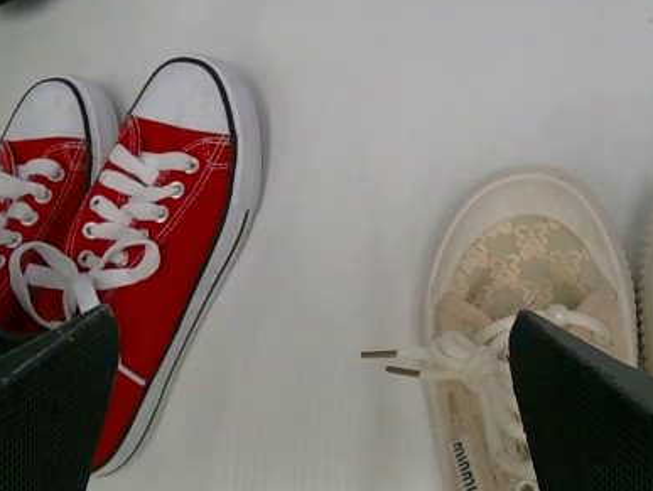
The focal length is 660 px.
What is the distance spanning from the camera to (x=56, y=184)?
37.9 centimetres

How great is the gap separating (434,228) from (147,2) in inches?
10.47

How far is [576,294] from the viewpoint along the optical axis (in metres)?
0.274

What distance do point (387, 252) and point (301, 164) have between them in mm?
76

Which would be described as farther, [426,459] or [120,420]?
[120,420]

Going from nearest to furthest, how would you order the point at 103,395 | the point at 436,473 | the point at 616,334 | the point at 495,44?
1. the point at 103,395
2. the point at 616,334
3. the point at 436,473
4. the point at 495,44

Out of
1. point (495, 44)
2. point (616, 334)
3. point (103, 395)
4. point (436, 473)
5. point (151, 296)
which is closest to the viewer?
point (103, 395)

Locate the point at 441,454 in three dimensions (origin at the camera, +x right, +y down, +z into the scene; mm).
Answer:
(48, 87, 274)

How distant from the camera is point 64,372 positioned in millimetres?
121

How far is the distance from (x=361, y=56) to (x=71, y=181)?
18.5 centimetres

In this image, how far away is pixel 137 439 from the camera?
0.361 metres

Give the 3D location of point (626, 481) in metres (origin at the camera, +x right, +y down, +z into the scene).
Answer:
(0.043, 0.034, 0.095)

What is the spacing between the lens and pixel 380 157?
37.1 centimetres

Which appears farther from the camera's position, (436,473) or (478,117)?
(478,117)

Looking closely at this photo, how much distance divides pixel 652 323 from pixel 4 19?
490 mm

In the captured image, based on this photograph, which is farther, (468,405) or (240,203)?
(240,203)

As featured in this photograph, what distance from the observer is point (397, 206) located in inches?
14.18

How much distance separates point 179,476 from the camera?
357mm

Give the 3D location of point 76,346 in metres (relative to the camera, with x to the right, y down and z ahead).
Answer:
(-0.048, 0.020, 0.127)

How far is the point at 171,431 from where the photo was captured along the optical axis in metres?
0.365

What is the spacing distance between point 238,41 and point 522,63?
17.8 cm

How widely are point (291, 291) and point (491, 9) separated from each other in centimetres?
19.6

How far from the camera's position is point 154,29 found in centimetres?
45.0
